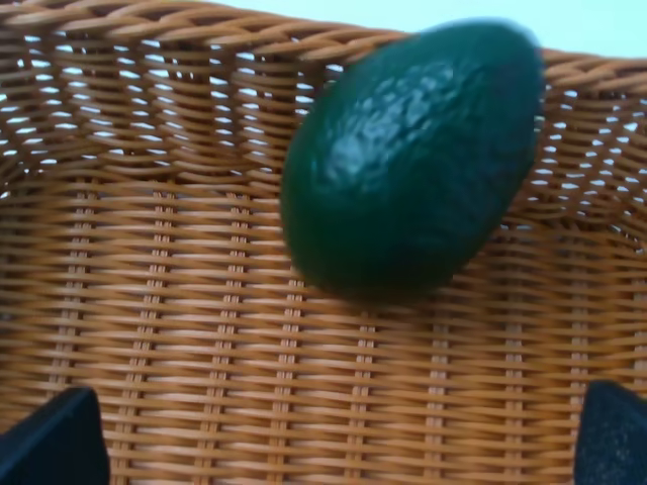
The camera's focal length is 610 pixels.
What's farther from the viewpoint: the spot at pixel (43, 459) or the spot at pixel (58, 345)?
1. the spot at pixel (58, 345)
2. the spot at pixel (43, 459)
1.
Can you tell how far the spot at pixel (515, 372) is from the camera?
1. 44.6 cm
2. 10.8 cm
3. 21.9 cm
3.
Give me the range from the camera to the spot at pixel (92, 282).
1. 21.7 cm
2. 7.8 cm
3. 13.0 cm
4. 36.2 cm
1.
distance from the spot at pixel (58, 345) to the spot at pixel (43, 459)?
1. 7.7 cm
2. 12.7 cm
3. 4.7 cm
2.
